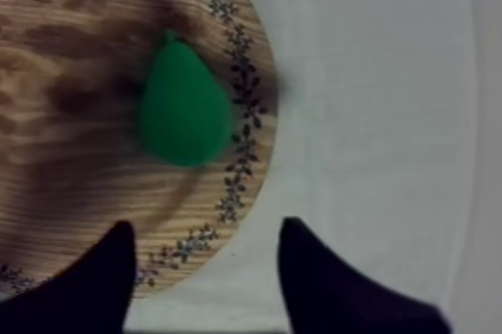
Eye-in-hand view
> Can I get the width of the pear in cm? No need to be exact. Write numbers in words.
six centimetres
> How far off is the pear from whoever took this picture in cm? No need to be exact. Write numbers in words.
twenty-four centimetres
